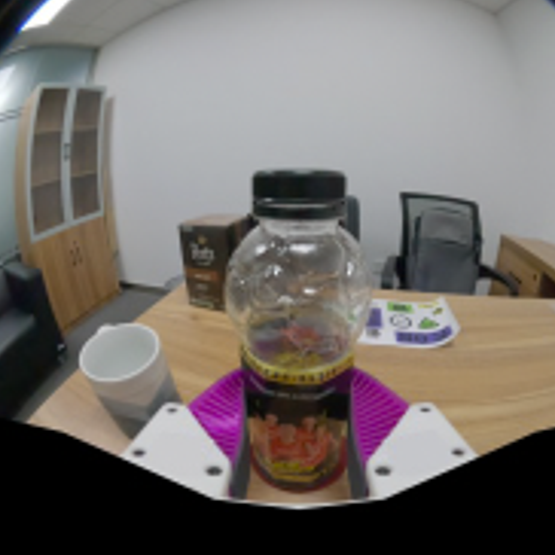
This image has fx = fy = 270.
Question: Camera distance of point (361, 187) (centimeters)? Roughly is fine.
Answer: ~143 centimeters

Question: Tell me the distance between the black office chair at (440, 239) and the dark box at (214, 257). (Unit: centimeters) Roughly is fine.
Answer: ~94 centimeters

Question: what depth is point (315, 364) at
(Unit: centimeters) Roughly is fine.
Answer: ~10 centimeters

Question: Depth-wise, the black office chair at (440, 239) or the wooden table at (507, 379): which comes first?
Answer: The wooden table

